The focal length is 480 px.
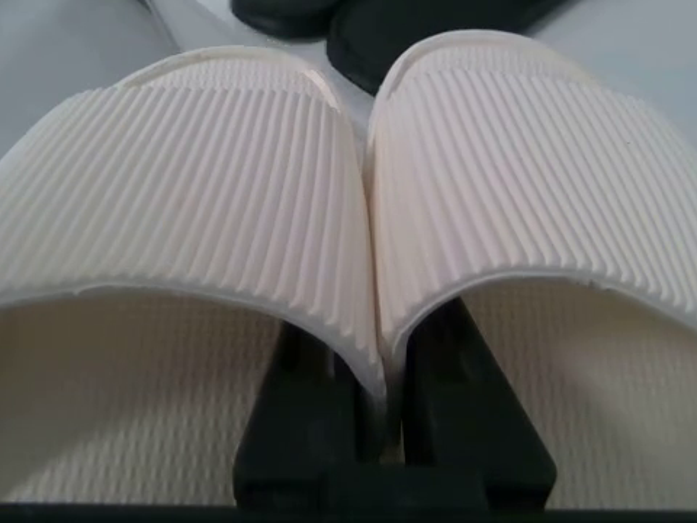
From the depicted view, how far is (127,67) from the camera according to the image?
1.49 meters

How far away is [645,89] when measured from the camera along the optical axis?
0.25 meters

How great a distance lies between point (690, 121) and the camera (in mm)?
238

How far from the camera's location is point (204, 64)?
17.6 cm
